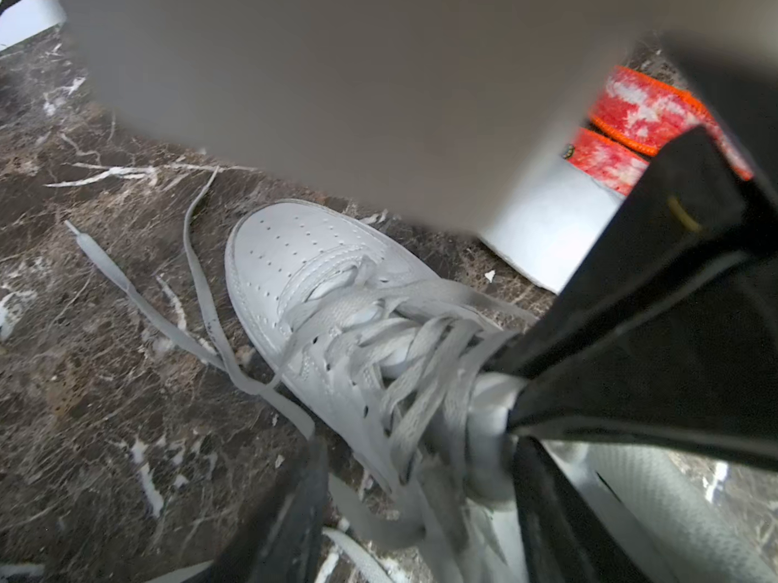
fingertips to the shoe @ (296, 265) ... 11.2 cm
